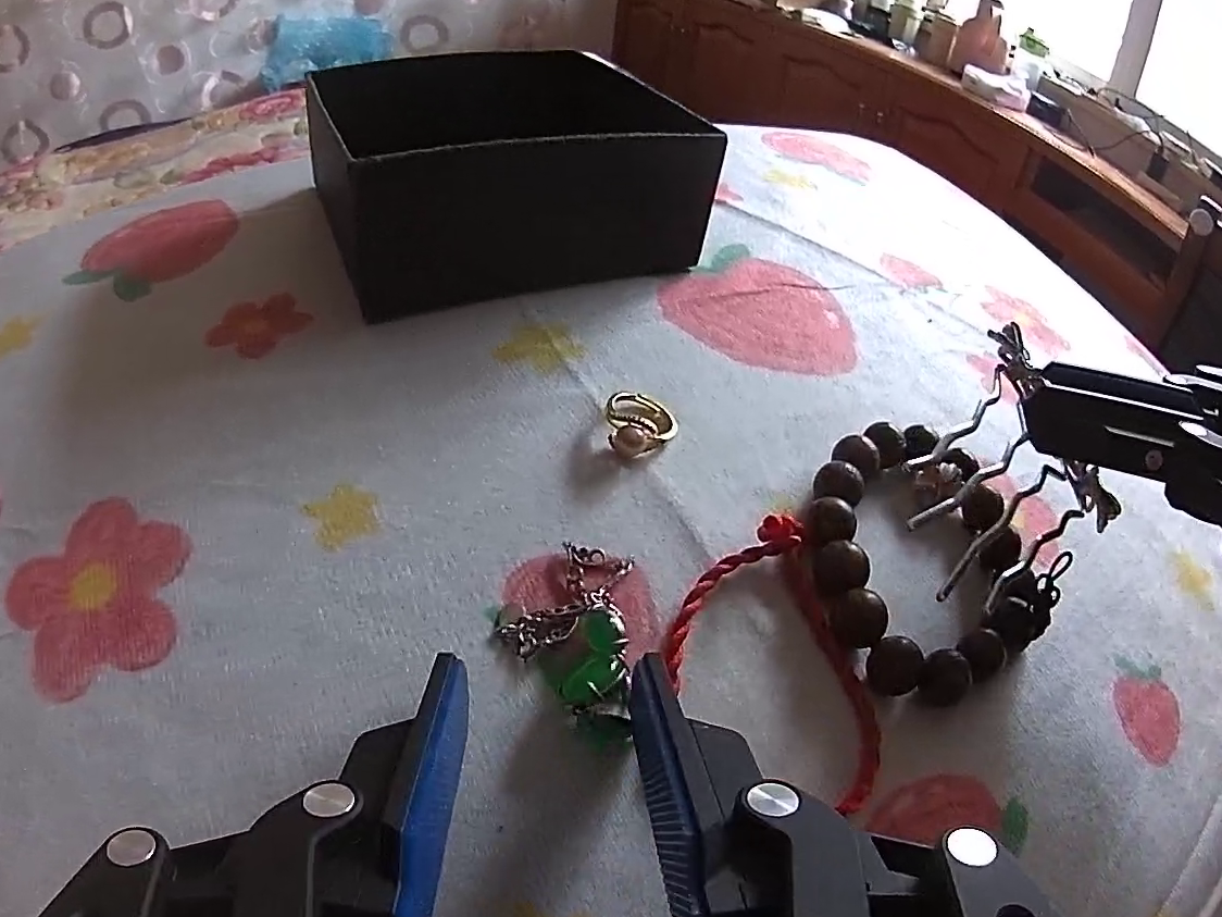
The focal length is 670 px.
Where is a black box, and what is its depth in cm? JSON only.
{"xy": [471, 176], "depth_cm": 17.5}
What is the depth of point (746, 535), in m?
0.16
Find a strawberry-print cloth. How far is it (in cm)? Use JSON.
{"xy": [181, 535], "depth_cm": 14.6}
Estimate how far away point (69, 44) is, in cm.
114.3
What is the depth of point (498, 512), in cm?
15.9
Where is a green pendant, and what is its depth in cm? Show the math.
Pixel: (585, 668)
Edge pixels: (557, 694), (625, 629)
Apparent size = √((625 - 557)² + (694 - 629)²) = 94 px
Actual size ≈ 1.9 cm
Distance = focal length × actual size / apparent size = 670 × 1.9 / 94 = 13.5 cm
